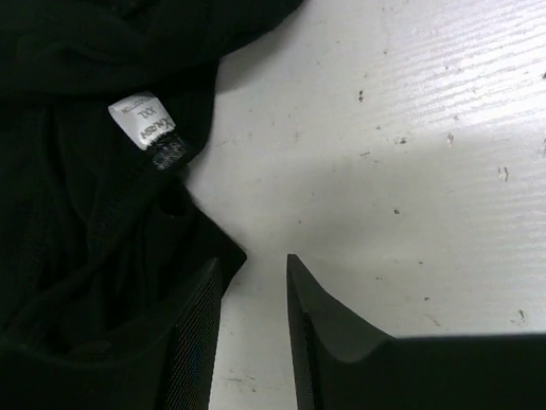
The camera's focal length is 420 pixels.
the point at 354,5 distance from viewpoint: 14 cm
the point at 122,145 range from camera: 15 cm
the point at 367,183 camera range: 14 cm
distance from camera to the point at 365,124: 14 cm
